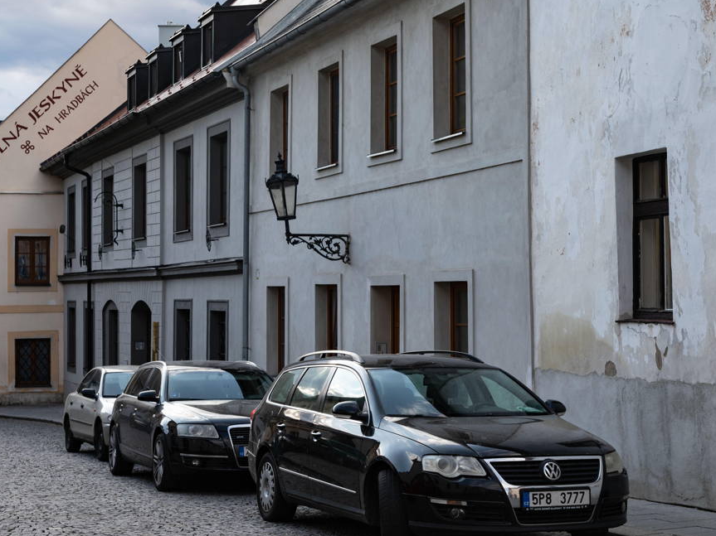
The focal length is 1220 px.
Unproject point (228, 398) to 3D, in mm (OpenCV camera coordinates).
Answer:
(-1618, 1638, 15222)

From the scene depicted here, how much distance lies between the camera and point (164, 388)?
1518cm

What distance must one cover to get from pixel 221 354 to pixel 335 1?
8.24m

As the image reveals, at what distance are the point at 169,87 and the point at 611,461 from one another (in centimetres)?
2210

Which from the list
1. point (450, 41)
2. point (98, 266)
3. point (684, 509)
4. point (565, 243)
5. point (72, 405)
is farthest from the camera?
point (98, 266)

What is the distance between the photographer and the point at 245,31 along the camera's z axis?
87.7ft

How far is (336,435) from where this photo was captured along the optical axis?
9.94 m

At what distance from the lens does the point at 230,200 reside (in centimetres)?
2412

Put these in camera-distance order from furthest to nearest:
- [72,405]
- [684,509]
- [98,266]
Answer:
[98,266], [72,405], [684,509]

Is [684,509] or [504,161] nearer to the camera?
[684,509]

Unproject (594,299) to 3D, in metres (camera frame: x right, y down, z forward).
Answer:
(2.54, 0.34, 13.20)

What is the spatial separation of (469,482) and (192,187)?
60.9 feet

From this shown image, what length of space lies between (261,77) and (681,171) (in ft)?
40.3

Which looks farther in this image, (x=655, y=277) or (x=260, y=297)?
(x=260, y=297)

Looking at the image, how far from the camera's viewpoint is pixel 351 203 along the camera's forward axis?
752 inches

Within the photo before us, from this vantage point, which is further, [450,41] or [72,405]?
[72,405]

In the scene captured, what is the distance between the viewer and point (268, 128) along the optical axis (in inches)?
877

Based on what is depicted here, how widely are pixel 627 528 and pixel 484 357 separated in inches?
216

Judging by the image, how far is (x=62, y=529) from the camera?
35.5 ft

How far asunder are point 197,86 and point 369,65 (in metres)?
6.91

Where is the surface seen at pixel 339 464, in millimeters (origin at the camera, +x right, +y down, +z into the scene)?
(-147, 1576, 9789)

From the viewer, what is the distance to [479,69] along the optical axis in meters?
15.5

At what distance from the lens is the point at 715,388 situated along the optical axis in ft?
37.0
